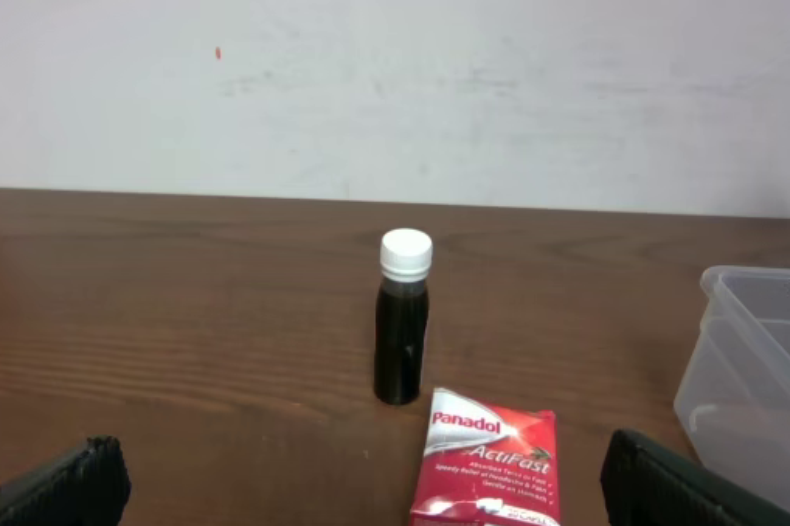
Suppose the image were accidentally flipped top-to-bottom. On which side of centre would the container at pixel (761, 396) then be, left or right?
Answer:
right
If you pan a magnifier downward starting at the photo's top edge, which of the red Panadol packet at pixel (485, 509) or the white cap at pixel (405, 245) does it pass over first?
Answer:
the white cap
